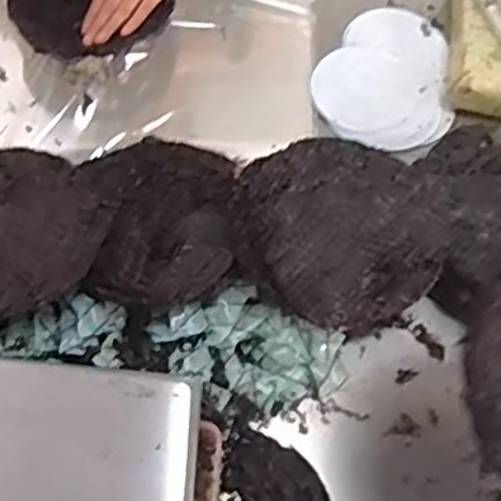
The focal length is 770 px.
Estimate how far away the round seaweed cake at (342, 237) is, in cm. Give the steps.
Opposite edges: (234, 237), (450, 237)
Real size ≈ 22.0 cm
Apparent size = 450 − 234 = 216 px
Distance from the camera = focal length × real size / apparent size = 770 × 22.0 / 216 = 78.4 cm
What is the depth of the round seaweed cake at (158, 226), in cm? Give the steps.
Opposite edges: (153, 137), (153, 314)
Real size ≈ 18.1 cm
Apparent size = 314 − 137 = 177 px
Distance from the camera = focal length × real size / apparent size = 770 × 18.1 / 177 = 78.7 cm
